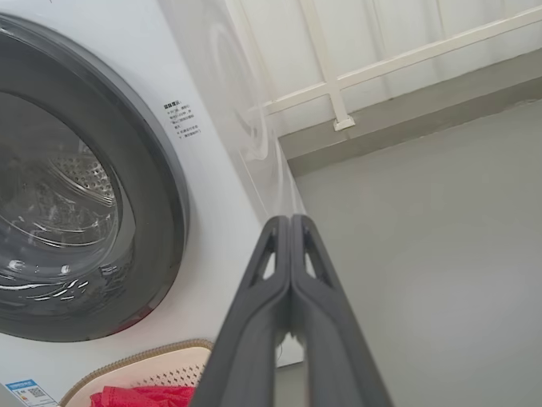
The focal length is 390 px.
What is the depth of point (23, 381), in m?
0.731
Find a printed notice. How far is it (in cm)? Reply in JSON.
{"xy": [179, 113], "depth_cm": 47.9}
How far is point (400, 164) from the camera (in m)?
1.203
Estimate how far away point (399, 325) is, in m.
0.702
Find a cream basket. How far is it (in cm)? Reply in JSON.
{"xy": [165, 366], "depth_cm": 66.9}
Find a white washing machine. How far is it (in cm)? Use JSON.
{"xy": [33, 145], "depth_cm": 53.9}
